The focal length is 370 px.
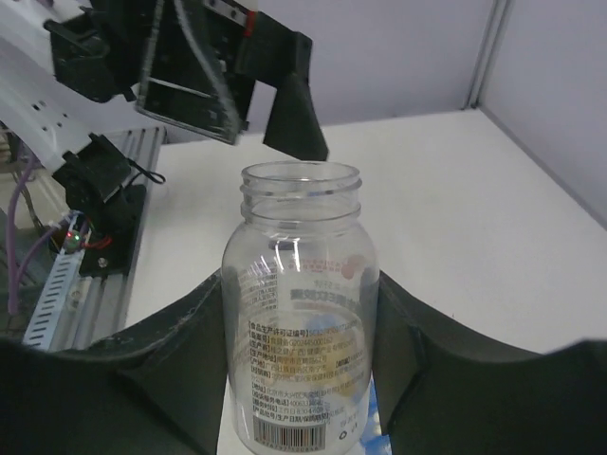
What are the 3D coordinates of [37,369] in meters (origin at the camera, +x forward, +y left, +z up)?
(0.041, 0.030, -0.016)

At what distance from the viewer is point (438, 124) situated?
31.35 inches

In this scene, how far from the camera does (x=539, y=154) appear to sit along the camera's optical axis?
0.718m

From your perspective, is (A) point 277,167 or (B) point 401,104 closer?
(A) point 277,167

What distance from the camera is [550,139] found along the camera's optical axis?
687mm

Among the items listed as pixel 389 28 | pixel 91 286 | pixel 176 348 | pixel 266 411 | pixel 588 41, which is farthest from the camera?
pixel 389 28

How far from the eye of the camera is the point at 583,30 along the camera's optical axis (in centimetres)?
59.1

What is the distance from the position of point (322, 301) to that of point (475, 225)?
53.9 centimetres

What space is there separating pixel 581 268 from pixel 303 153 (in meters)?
0.454

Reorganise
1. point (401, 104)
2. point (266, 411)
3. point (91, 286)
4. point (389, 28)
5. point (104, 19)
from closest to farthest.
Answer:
point (266, 411) → point (104, 19) → point (91, 286) → point (389, 28) → point (401, 104)

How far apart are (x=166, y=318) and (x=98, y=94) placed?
0.352 meters

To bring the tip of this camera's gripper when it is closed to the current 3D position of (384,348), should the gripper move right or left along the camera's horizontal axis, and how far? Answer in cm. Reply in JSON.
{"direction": "right", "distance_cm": 2.6}

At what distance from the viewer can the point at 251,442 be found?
0.117 meters

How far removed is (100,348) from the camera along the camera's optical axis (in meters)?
0.070

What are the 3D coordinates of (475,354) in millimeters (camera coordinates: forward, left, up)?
(65, -30, -22)

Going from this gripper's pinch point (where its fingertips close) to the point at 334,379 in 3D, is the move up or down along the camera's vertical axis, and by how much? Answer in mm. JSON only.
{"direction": "down", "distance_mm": 27}

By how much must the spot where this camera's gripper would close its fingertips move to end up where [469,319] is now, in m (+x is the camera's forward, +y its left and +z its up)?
(0.308, -0.207, -0.094)

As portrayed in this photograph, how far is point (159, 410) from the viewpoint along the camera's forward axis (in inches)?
2.65

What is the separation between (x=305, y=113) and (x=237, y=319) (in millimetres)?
230

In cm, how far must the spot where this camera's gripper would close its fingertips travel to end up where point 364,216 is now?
45.7

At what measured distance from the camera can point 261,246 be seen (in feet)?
0.354

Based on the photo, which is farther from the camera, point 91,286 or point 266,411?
point 91,286

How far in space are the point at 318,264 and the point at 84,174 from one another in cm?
47.2

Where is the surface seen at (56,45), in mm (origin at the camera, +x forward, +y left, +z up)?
(337, 229, 171)

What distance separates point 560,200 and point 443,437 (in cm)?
68.3

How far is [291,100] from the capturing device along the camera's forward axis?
12.36 inches
